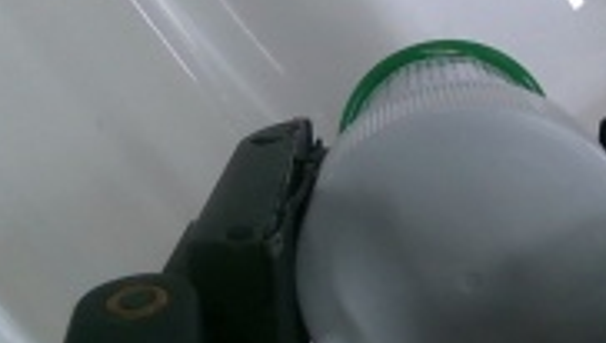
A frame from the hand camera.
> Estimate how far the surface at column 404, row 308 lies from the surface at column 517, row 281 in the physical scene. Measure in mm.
13 millimetres
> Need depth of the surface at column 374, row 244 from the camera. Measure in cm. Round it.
8 centimetres
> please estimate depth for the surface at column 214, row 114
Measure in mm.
243 millimetres
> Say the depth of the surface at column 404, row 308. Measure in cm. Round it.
8 centimetres
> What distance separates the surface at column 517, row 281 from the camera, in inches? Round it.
3 inches
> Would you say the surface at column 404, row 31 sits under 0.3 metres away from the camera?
Yes
